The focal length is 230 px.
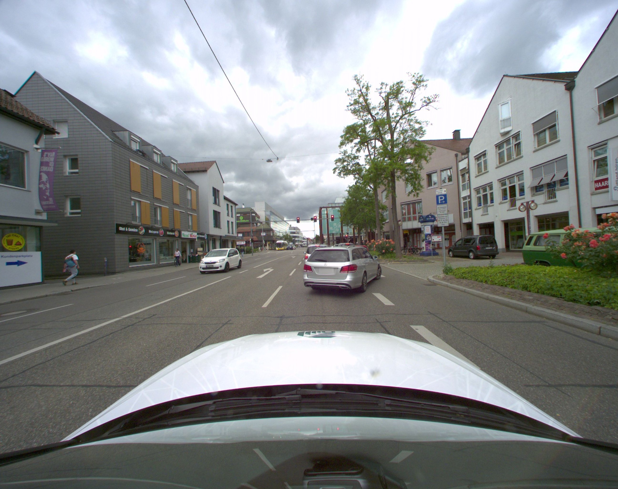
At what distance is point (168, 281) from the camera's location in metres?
11.1

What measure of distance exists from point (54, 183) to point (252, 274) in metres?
10.7

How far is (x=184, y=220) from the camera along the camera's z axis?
79.3 ft

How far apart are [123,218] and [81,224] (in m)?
2.36

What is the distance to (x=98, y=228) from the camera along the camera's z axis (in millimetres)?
15671

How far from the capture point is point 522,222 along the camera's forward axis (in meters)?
22.6

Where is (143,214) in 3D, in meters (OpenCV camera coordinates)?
(-13.51, -2.24, 18.38)

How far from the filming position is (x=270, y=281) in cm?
973

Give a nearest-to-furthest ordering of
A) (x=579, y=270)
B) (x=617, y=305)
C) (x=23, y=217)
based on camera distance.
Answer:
(x=617, y=305)
(x=579, y=270)
(x=23, y=217)

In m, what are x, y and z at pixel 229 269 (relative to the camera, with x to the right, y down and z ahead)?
(-5.21, 1.60, 14.42)

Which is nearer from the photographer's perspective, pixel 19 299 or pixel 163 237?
pixel 19 299

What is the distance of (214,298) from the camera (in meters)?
6.81

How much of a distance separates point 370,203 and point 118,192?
25.7 meters

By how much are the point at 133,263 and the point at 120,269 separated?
148 centimetres

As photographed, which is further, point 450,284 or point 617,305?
point 450,284

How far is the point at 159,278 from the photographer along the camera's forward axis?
13.0 meters

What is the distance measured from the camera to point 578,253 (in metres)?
5.31

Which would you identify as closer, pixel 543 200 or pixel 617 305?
pixel 617 305

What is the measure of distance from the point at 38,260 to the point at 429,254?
27.9m

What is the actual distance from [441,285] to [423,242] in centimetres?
1666

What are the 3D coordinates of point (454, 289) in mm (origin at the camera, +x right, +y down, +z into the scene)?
(4540, 1487, 7463)

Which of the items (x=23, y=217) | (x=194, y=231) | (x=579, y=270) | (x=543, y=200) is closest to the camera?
(x=579, y=270)

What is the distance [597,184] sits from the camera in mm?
14555
